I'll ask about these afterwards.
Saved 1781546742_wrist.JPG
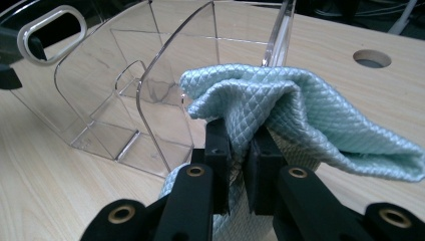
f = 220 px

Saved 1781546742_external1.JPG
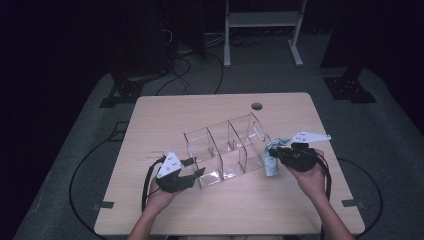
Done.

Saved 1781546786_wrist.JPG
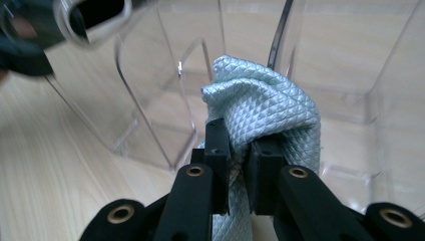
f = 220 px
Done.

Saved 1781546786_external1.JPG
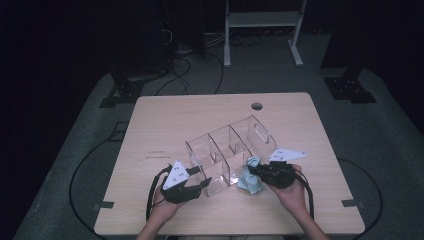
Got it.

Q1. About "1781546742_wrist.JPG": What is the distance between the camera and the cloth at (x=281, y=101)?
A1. 88 mm.

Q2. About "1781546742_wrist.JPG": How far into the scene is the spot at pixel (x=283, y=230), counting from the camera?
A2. 65 mm.

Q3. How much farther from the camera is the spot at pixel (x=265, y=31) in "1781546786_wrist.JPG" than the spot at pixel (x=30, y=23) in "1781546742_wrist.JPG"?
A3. 123 mm.

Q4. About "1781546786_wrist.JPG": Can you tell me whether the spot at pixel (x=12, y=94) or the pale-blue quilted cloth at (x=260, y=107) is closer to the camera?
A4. The pale-blue quilted cloth at (x=260, y=107).

